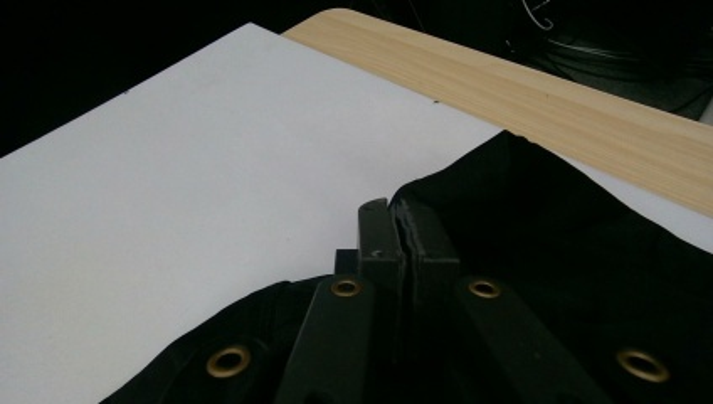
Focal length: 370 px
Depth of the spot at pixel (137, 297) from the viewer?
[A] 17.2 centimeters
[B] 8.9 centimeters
A
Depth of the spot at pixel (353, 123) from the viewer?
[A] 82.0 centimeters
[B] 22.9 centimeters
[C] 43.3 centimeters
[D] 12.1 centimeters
B
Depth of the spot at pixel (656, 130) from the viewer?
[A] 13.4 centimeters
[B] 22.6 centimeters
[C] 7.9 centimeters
B
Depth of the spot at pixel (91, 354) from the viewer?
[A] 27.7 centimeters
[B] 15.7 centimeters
B
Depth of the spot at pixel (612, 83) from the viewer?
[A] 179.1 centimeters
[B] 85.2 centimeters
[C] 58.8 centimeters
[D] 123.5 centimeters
D
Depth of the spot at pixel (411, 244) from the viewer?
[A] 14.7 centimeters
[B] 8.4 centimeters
B
